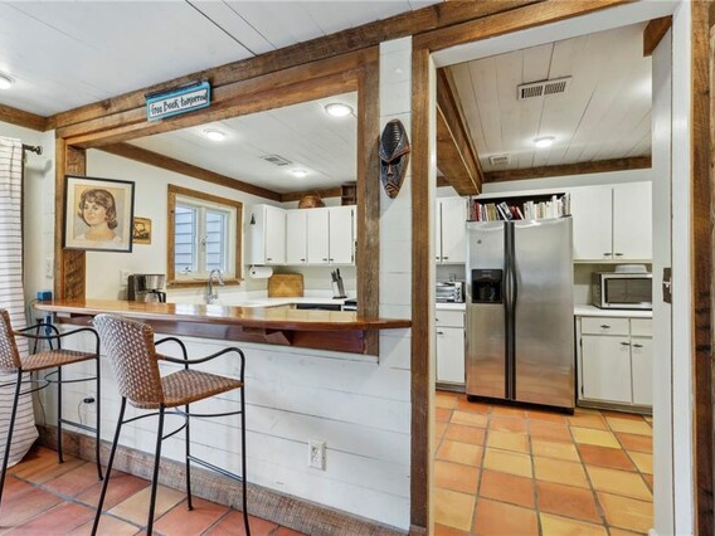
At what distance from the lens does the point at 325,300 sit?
15.2 feet

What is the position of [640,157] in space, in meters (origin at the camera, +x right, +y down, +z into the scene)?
(2.84, -1.11, 3.52)

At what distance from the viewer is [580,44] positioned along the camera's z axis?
1785 millimetres

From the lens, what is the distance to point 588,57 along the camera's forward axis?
74.7 inches

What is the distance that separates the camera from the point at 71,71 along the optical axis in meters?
2.04

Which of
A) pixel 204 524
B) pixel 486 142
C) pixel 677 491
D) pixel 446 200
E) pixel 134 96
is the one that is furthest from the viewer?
pixel 446 200

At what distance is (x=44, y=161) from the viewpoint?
8.74ft

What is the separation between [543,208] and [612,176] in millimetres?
1099

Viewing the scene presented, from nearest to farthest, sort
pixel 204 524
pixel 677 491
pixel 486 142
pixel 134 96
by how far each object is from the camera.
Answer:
1. pixel 677 491
2. pixel 204 524
3. pixel 134 96
4. pixel 486 142

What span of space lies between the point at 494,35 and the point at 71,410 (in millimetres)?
3370

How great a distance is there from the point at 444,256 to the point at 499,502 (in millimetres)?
2448

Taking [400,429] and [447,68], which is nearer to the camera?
[400,429]

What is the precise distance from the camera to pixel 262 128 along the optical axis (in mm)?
2823

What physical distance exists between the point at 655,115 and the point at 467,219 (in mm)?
2301

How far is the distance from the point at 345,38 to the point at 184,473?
8.05 feet

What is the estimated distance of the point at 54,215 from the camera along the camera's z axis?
261cm

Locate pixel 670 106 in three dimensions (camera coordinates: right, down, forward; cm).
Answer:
(121, -62, 135)

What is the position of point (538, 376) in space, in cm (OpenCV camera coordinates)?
(163, 98, 319)

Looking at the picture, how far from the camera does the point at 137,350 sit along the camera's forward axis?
4.48 feet

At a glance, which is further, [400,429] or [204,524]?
[204,524]

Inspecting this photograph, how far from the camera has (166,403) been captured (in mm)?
1399

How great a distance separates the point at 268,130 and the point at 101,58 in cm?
112

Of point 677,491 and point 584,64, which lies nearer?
point 677,491
